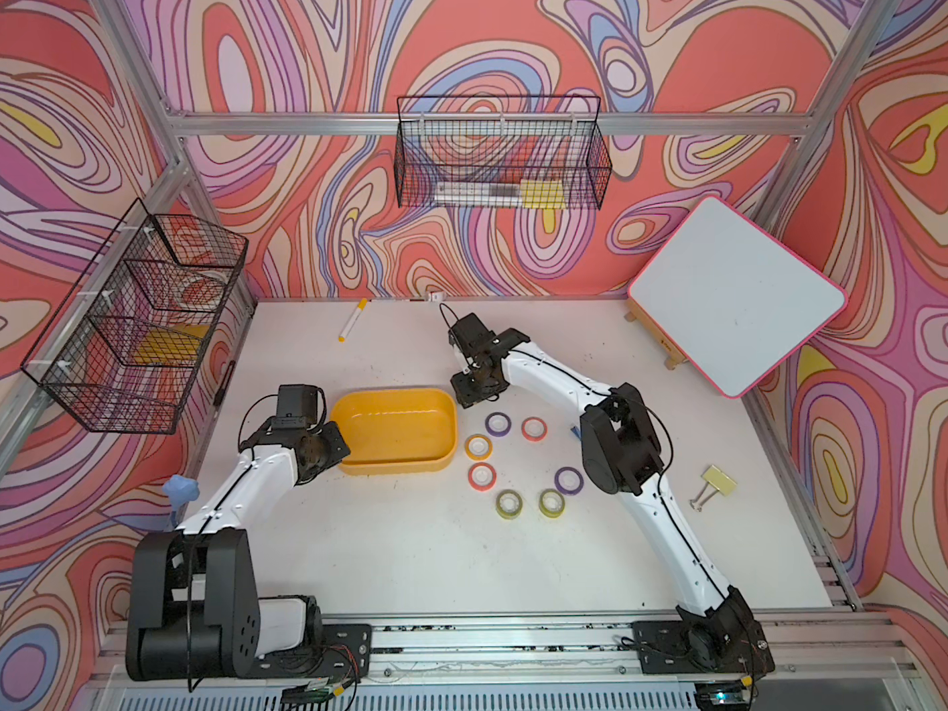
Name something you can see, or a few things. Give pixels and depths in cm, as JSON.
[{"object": "blue cloth", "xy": [181, 490], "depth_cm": 67.0}, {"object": "yellow item in left basket", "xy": [171, 344], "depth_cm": 72.5}, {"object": "orange tape roll", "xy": [478, 446], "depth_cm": 97.2}]
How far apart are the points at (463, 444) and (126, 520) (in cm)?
59.0
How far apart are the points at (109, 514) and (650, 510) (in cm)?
82.3
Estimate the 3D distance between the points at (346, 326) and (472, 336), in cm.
42.6
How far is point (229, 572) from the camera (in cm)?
45.9
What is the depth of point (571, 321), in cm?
118.5
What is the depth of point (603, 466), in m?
0.635
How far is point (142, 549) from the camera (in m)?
0.431
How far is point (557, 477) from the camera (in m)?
0.924
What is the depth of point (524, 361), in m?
0.744
